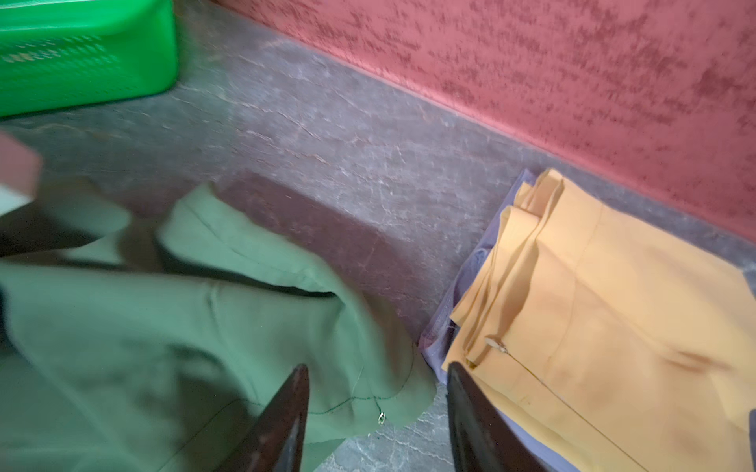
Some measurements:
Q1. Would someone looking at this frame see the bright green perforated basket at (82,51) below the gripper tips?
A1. no

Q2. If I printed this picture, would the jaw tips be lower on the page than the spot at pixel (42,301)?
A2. yes

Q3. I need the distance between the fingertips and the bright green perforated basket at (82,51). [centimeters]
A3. 38.8 cm

